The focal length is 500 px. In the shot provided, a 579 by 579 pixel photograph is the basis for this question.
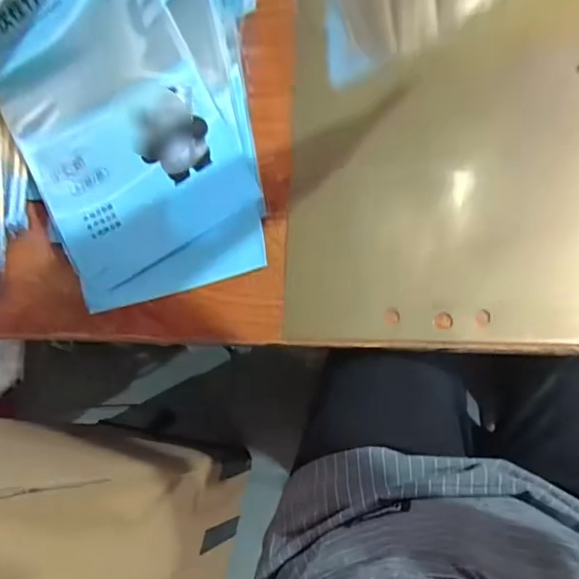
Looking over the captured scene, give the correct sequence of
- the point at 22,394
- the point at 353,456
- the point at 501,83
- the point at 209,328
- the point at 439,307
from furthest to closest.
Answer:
the point at 22,394 > the point at 439,307 > the point at 501,83 > the point at 209,328 > the point at 353,456

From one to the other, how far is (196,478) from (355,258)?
384mm

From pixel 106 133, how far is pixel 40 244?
0.13 metres

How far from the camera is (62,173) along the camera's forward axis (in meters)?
0.56

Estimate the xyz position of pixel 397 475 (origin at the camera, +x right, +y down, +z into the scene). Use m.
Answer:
(0.101, 0.173, 0.439)

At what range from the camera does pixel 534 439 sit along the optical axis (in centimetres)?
46.6

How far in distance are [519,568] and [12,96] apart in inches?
25.25

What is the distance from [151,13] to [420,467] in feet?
1.72

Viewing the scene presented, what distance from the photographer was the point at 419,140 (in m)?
0.64

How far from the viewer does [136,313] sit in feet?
1.74

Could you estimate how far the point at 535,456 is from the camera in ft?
1.51

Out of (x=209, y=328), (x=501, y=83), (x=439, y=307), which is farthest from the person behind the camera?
(x=439, y=307)

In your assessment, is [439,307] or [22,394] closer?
[439,307]

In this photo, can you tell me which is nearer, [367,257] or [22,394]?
[367,257]

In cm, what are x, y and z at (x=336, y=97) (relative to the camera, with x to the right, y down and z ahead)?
(4.5, -16.9, 51.7)

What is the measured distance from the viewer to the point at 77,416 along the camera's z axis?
1043mm

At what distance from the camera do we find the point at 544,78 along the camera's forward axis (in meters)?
0.58

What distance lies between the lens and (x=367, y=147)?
25.41 inches

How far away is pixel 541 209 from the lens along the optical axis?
24.12 inches

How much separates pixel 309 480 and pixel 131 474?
0.675 feet

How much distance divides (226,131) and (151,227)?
0.12m

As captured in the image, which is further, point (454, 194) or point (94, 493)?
point (454, 194)

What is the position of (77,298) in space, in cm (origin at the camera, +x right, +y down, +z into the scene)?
(-22.0, 1.5, 54.2)
